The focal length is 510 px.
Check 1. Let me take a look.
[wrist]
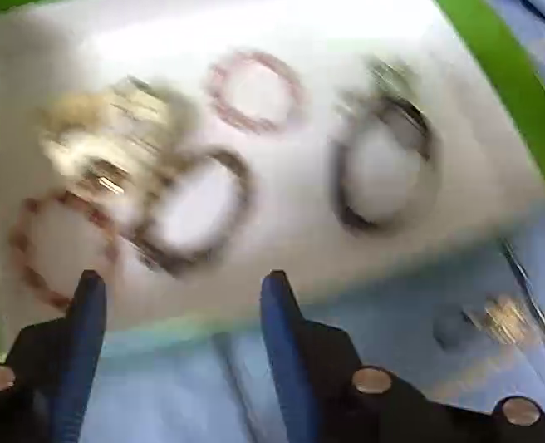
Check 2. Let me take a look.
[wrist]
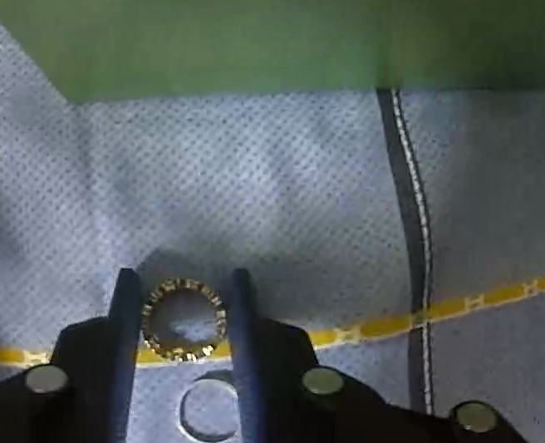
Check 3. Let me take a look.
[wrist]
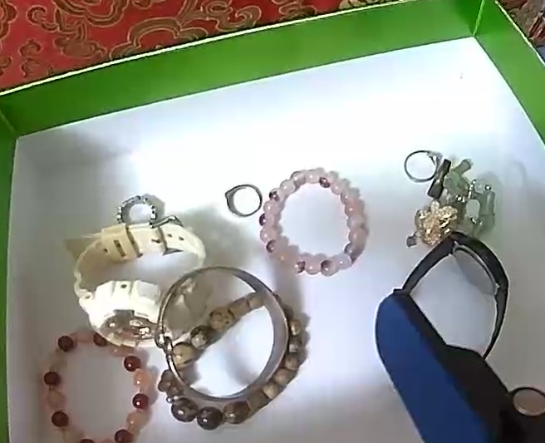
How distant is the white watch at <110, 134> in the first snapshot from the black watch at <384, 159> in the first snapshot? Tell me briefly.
Somewhere around 150 mm.
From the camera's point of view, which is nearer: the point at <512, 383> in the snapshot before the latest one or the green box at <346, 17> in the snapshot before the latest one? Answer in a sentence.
The green box at <346, 17> in the snapshot before the latest one is nearer.
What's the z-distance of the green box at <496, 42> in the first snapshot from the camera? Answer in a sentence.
It's 250 mm away.
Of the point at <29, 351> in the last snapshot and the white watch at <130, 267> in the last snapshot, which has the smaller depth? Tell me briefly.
Looks like the point at <29, 351> in the last snapshot.
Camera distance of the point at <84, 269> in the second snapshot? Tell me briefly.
About 128 mm.
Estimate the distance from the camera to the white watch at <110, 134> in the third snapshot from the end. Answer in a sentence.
That's 220 mm.
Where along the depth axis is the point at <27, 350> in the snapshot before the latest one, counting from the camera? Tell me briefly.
122 mm from the camera.
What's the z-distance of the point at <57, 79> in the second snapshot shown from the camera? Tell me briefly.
Looks like 114 mm.
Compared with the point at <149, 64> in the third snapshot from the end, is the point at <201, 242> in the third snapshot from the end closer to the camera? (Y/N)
Y
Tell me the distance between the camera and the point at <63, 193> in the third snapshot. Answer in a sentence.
I'd estimate 275 mm.
